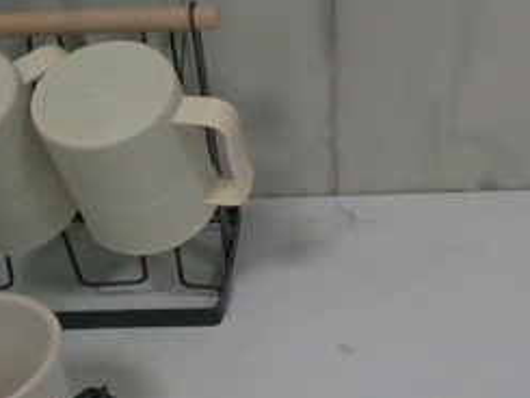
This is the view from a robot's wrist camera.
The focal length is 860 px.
Query: Would you say the cup near (x=122, y=128) is wider than 5 centimeters?
Result: Yes.
Query: Find the depth of the cup near (x=122, y=128). Use centimetres. Digits only.
Result: 42.2
